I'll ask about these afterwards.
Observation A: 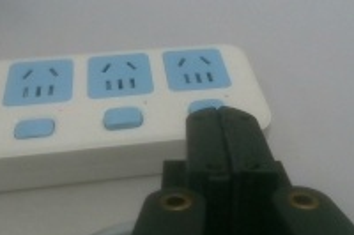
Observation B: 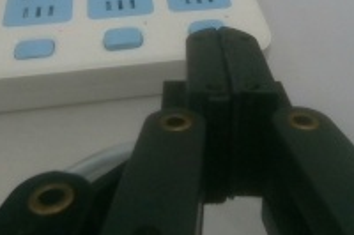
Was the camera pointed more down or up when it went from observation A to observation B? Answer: Down
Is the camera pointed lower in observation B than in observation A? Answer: Yes
